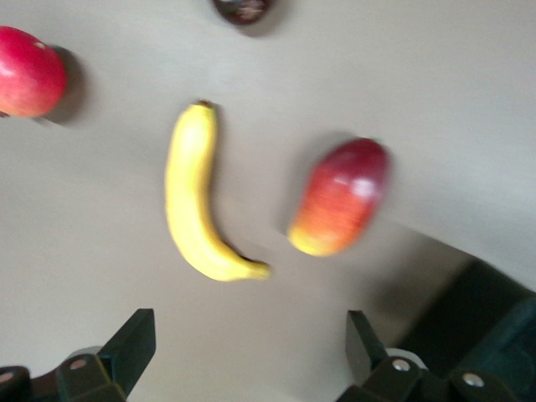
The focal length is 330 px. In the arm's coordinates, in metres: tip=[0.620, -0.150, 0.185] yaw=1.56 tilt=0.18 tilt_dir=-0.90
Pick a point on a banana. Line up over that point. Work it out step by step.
Banana: pixel (196, 238)
Spot straight below the gripper: (285, 227)
Offset right in the image ≈ -0.087 m
Offset up in the image ≈ -0.004 m
Image right, in the arm's axes = (cos(yaw), sin(yaw)) = (cos(1.56), sin(1.56)) = (0.011, 1.000)
Image up, in the arm's axes = (-sin(yaw), cos(yaw)) = (-1.000, 0.011)
Move = offset right × image right + offset up × image up = -0.087 × (0.011, 1.000) + (-0.004) × (-1.000, 0.011) = (0.003, -0.087) m
New position = tip + move = (0.620, -0.150) + (0.003, -0.087) = (0.623, -0.237) m
Distance to move = √(0.003² + (-0.087)²) = 0.087 m
Lined up to begin with (within 0.02 m)? 0.087 ≥ 0.02, so no
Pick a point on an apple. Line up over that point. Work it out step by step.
Apple: pixel (32, 70)
Spot straight below the gripper: (285, 227)
Offset right in the image ≈ -0.223 m
Offset up in the image ≈ 0.159 m
Image right, in the arm's axes = (cos(yaw), sin(yaw)) = (cos(1.56), sin(1.56)) = (0.011, 1.000)
Image up, in the arm's axes = (-sin(yaw), cos(yaw)) = (-1.000, 0.011)
Move = offset right × image right + offset up × image up = -0.223 × (0.011, 1.000) + 0.159 × (-1.000, 0.011) = (-0.161, -0.221) m
New position = tip + move = (0.620, -0.150) + (-0.161, -0.221) = (0.459, -0.371) m
Distance to move = √((-0.161)² + (-0.221)²) = 0.273 m
Lined up to begin with (within 0.02 m)? 0.273 ≥ 0.02, so no
